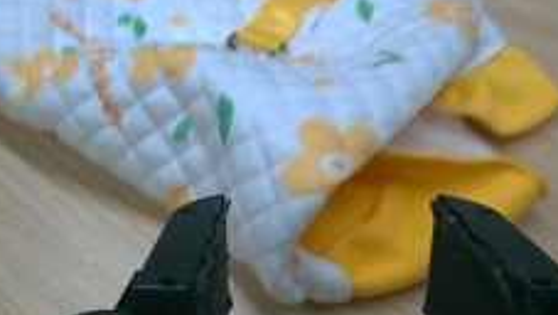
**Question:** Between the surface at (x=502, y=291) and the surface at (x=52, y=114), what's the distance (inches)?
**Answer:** approx. 6.2in

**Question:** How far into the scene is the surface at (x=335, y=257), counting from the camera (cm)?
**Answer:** approx. 16.3cm

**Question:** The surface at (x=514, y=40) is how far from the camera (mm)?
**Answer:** approx. 253mm

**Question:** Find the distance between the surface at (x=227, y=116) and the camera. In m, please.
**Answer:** approx. 0.156m

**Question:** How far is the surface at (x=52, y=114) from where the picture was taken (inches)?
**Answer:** approx. 7.2in

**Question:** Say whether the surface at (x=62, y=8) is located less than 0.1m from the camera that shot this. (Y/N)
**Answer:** N

